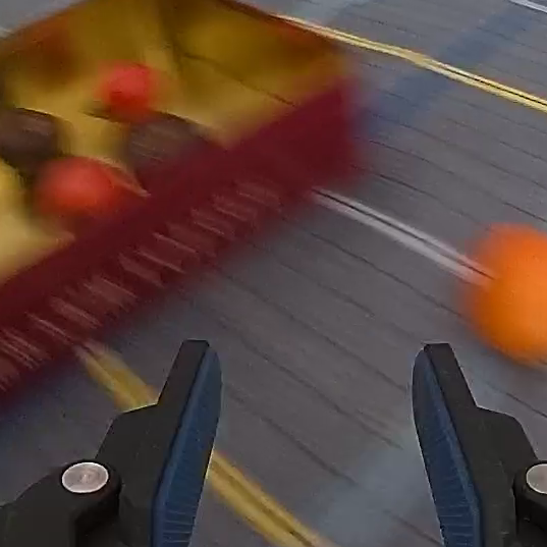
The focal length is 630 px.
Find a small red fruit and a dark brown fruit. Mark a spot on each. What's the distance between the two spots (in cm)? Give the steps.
Small red fruit: at (131, 87), depth ≈ 29.1 cm
Dark brown fruit: at (154, 146), depth ≈ 25.1 cm
Offset in the image plane ≈ 3.9 cm
Depth offset = 29.1 - 25.1 = 4.0 cm
Straight-line distance = √(offset in the image plane² + depth offset²) = √(3.9² + 4.0²) = 5.6 cm
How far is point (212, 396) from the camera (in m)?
0.107
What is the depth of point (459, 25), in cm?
36.1
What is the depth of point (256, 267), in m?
0.230
